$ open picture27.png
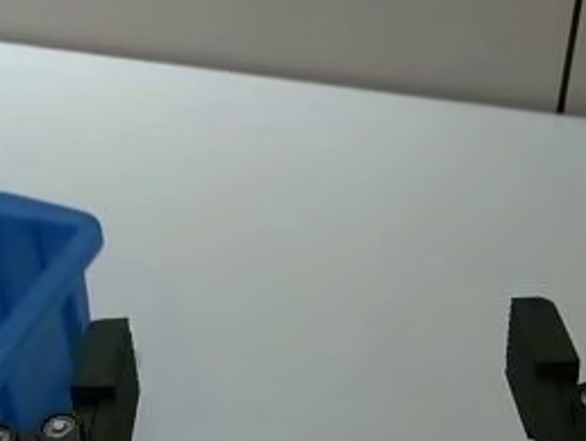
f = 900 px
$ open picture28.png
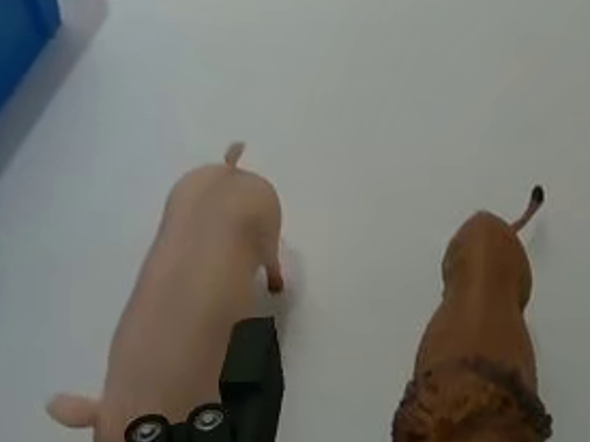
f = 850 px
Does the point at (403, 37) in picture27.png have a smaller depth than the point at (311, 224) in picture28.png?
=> no
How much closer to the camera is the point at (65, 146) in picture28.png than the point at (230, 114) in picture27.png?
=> 0.233 m
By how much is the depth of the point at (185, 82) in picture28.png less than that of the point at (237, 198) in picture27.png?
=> 0.162 m
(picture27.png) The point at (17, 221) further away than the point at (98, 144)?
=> no
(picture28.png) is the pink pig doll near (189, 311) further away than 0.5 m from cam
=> no
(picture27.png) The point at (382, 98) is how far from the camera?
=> 0.548 m
